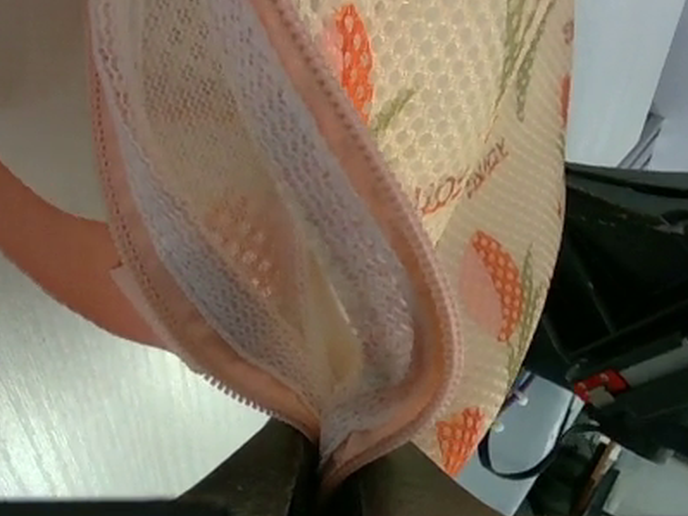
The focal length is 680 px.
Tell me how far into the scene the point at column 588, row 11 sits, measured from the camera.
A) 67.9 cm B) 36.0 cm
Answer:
B) 36.0 cm
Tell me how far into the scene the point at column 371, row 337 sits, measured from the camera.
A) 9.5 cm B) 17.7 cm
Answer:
A) 9.5 cm
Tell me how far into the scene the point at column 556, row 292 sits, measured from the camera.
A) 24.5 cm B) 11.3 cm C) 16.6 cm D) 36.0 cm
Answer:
A) 24.5 cm
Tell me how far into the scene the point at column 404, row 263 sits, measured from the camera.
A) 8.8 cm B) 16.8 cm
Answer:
A) 8.8 cm
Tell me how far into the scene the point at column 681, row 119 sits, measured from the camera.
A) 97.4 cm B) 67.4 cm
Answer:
B) 67.4 cm
